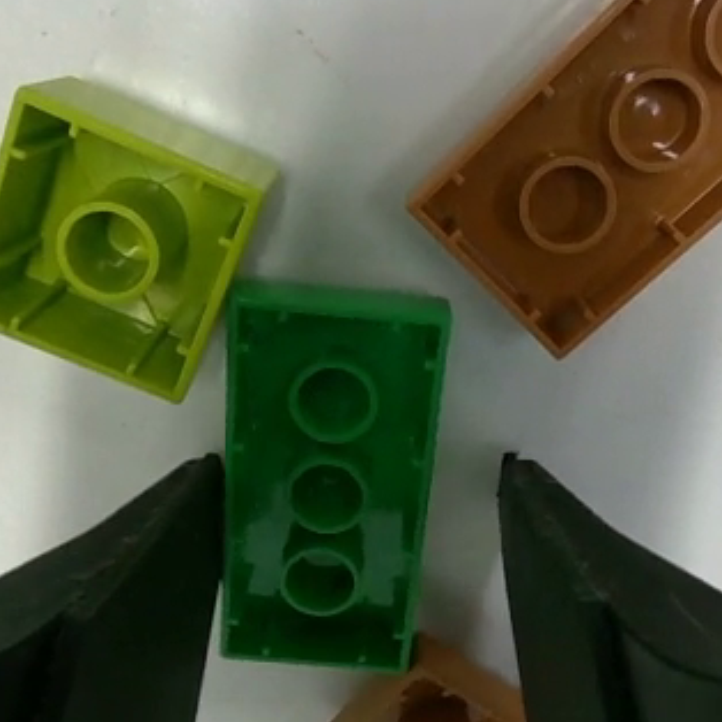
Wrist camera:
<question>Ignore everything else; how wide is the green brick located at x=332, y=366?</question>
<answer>1.2 inches</answer>
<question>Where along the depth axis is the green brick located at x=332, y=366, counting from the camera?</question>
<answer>4.9 inches</answer>
